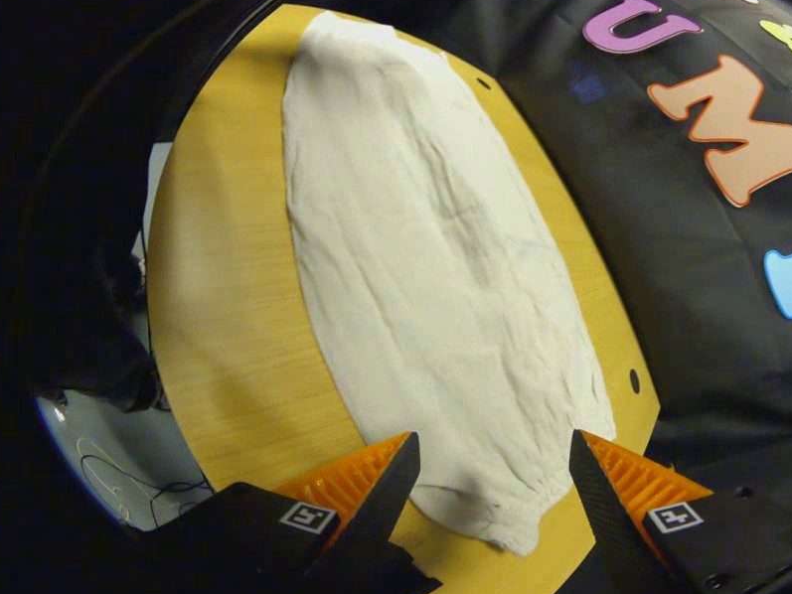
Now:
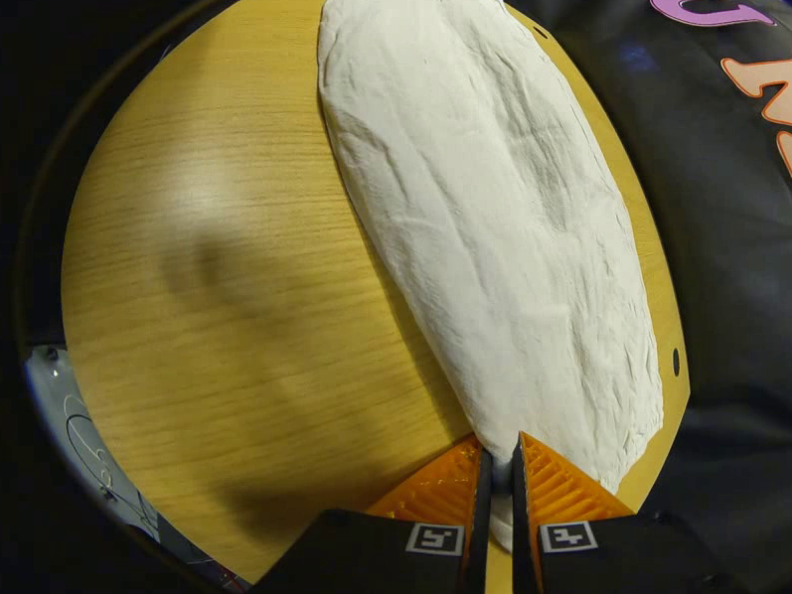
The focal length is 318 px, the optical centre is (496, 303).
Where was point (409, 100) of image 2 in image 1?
[362, 210]
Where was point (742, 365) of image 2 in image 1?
[703, 373]
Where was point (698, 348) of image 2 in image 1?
[659, 366]
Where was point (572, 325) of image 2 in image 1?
[502, 359]
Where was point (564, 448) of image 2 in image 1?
[504, 448]
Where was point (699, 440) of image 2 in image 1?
[680, 447]
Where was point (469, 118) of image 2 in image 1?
[407, 213]
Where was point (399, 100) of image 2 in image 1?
[356, 211]
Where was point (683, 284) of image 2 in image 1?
[633, 309]
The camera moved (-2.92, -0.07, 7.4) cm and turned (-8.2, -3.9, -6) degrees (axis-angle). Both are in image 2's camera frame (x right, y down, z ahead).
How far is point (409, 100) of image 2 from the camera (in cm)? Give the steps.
Same point in image 1: (362, 210)
Lens distortion: too large to triangulate
Depth by eye ~ 12.0 cm
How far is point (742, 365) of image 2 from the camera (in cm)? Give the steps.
Same point in image 1: (703, 373)
Lens distortion: too large to triangulate
Depth by eye ~ 52.6 cm
